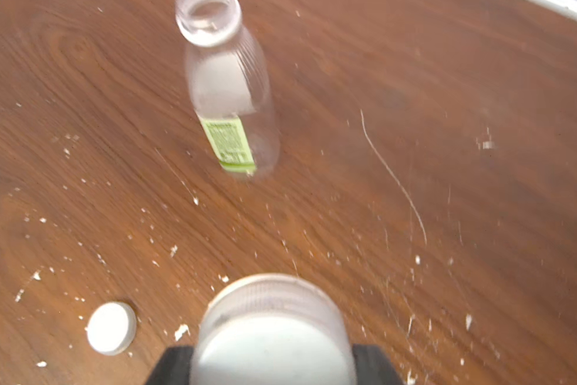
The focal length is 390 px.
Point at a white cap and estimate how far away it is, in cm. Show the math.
Position in the image: (112, 323)
Edge pixels: (90, 317), (132, 338)
Size in pixels = sqrt((132 - 90)**2 + (338 - 317)**2) = 47 px
Real size ~ 4.2 cm
Distance = focal length * real size / size in pixels = 390 * 4.2 / 47 = 34.9 cm
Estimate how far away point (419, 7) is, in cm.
48.8
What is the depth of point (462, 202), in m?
0.374
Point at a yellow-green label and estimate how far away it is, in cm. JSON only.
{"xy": [226, 134], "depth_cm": 32.7}
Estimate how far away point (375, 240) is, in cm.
36.7
